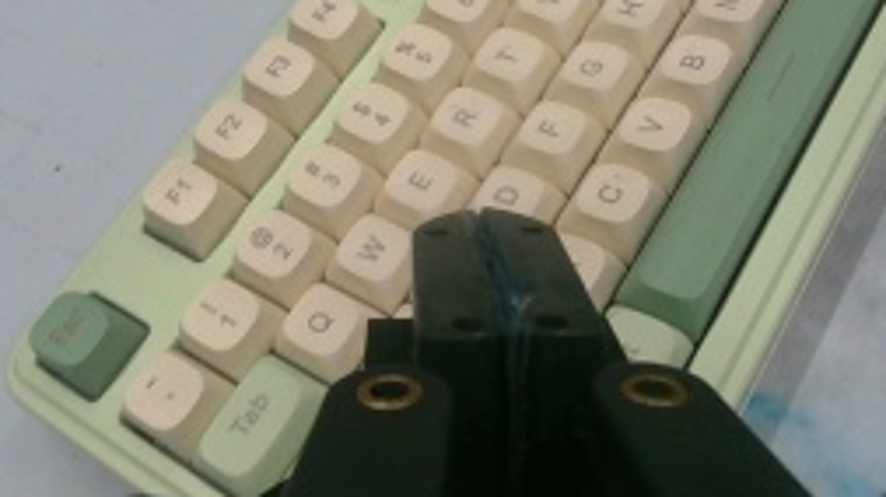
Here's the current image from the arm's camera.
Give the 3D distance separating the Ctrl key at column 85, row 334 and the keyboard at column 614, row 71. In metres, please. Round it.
~0.13 m
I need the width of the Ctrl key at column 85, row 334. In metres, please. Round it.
~0.02 m
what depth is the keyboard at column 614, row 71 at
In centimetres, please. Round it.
~17 cm
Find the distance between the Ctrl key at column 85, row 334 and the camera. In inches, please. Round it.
~6 in
